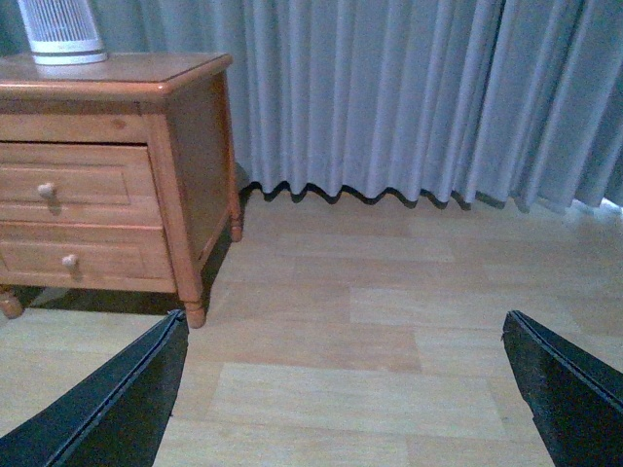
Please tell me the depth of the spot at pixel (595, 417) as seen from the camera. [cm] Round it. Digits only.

7

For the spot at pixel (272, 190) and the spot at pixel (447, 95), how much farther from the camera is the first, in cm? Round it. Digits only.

20

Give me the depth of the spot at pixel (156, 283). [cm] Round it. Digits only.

74

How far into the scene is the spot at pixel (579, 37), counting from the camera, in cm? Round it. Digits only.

94

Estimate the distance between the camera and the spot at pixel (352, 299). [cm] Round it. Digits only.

93

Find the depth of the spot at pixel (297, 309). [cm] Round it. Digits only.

90

